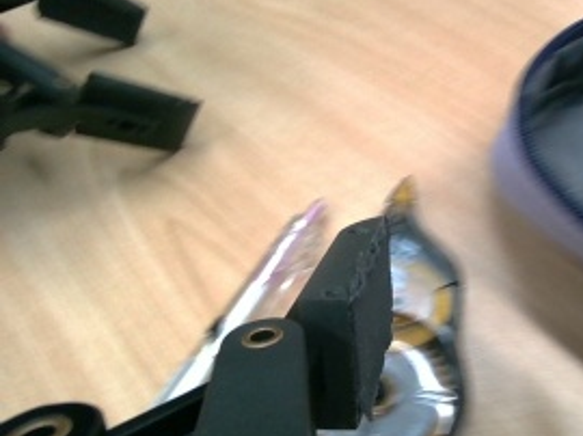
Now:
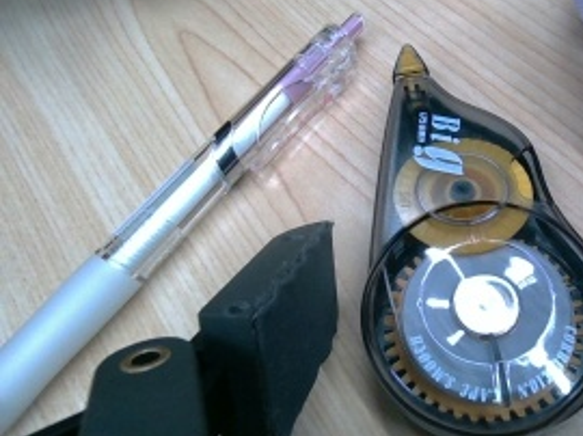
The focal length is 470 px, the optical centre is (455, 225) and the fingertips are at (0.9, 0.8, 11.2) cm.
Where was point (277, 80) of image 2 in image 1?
[264, 263]
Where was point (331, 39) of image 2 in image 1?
[301, 229]
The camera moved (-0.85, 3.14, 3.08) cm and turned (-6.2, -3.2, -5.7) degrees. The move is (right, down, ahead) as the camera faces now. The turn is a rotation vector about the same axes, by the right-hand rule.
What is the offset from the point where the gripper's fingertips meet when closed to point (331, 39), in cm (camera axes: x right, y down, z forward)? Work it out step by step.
Same point in image 1: (301, 229)
Lens distortion: small
With the camera's turn undone = (301, 229) rotated by (6.2, 3.2, 5.7) degrees = (332, 164)
Parallax in y = 164 - 39 = 125 px
Pixels from centre = 164 - 225 = -61 px
Depth = (focal length · move down - pixels from centre · move ahead) / parallax = (470 · 3.14 - (-61) · 3.08) / 125 = (1475.8 - (-187.88)) / 125 = 1663.68 / 125 = 13.3 cm
Right of the camera = (x - centre x) · depth / focal length = (331 - 455) · 13.3 / 470 = -3.5 cm
Down from the camera = (y - centre y) · depth / focal length = (39 - 225) · 13.3 / 470 = -5.3 cm
From the fingertips = (right, down, depth) - fingertips = (-3.5, -5.3, 13.3) - (0.9, 0.8, 11.2) = (-4.4, -6.1, 2.1) cm
Between the fingers? no
